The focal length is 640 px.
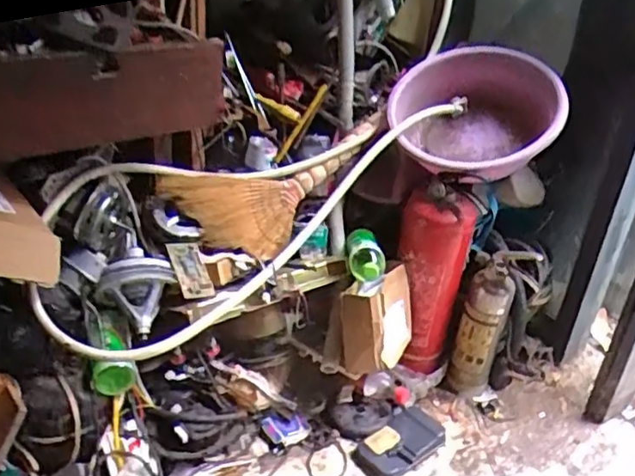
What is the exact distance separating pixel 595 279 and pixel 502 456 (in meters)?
0.47

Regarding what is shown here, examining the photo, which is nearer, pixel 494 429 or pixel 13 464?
pixel 13 464

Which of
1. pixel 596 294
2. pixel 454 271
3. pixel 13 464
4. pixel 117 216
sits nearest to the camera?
pixel 13 464

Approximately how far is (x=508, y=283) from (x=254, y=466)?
23.90 inches

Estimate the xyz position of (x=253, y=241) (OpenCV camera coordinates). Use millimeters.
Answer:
(-123, 7, 1237)

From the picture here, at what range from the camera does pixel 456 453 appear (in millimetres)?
1271

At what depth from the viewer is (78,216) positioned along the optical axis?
1.03m

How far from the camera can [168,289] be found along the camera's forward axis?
111.3cm

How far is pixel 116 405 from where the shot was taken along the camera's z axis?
111.2 cm

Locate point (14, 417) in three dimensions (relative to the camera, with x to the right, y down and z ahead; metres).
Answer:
(-0.464, 0.274, 0.977)

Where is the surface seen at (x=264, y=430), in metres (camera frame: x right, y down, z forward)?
(-0.103, 0.373, 1.238)

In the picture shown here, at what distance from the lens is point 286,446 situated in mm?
1216

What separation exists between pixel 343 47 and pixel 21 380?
904 mm

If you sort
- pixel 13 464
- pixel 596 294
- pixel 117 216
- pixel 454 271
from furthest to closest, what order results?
pixel 596 294
pixel 454 271
pixel 117 216
pixel 13 464

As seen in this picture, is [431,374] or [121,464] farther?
[431,374]

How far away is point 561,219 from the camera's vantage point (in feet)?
5.07

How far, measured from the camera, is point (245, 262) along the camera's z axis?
4.036 ft

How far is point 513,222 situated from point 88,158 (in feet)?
3.18

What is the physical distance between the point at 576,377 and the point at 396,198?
2.105 ft

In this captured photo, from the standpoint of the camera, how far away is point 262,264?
123.0 centimetres

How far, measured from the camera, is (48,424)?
1028mm

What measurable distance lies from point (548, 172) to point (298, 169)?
0.64 metres
